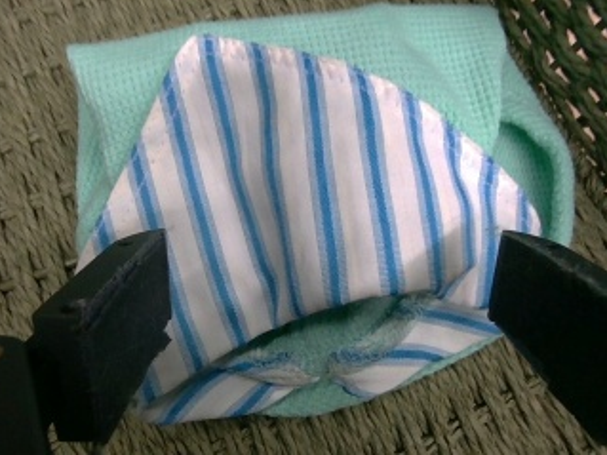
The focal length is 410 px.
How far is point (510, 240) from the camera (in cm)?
8.8
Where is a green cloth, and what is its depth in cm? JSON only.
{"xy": [430, 48], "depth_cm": 13.6}
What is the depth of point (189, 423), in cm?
13.3
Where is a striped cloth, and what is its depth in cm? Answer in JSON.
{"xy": [324, 197], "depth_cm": 11.6}
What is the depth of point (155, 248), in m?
0.09
